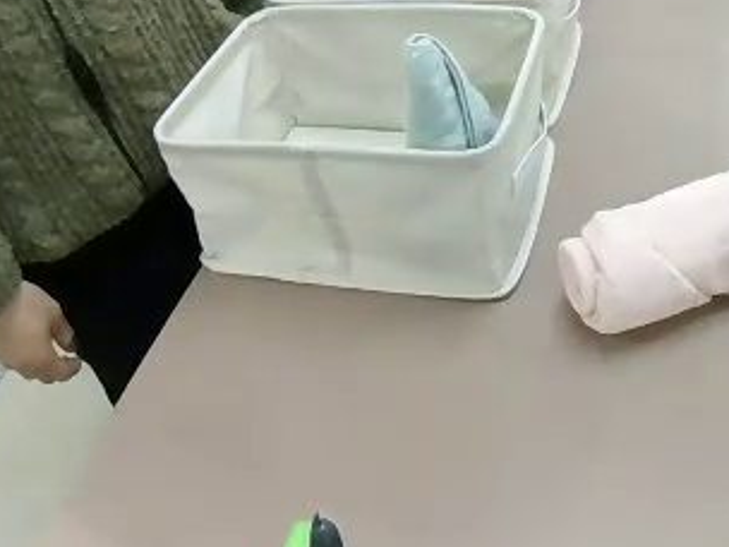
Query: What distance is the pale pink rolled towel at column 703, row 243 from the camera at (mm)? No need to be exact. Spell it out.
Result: five hundred eighty millimetres
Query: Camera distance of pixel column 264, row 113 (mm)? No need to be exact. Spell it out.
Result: eight hundred twenty-nine millimetres
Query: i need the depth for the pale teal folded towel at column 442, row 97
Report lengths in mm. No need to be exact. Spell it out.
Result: five hundred eighty-four millimetres
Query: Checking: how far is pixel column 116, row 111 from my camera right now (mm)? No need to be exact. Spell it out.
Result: seven hundred forty-two millimetres
